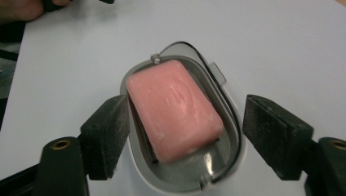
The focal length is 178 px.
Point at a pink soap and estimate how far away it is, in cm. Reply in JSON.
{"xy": [175, 108], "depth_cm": 13.2}
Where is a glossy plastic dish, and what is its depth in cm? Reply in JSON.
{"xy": [228, 118], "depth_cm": 13.6}
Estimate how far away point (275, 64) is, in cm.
22.1
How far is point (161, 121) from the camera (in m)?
0.13
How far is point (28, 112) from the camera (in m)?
0.21
